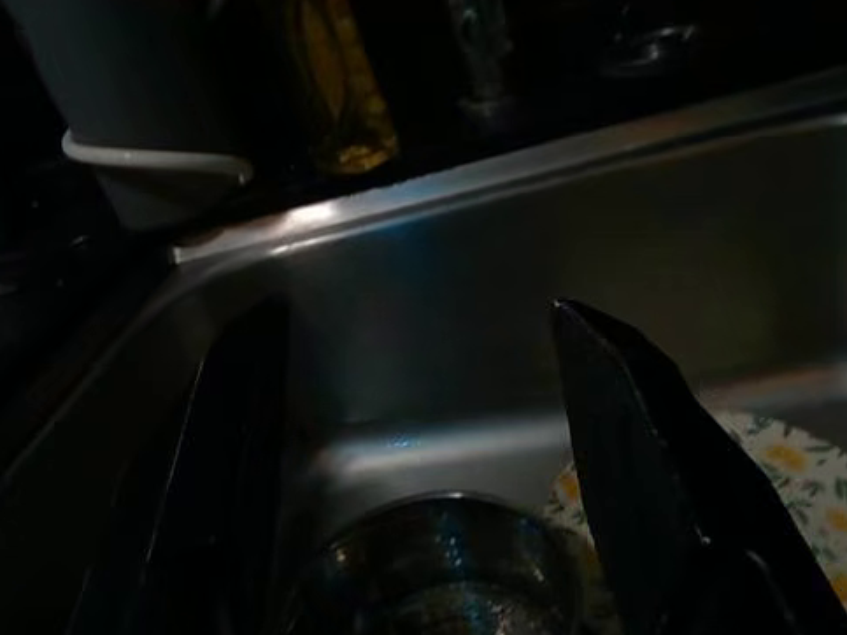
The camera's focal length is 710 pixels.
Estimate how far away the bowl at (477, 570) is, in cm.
37.3
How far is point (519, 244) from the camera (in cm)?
45.2
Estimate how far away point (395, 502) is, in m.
0.40
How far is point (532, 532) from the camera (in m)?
0.37
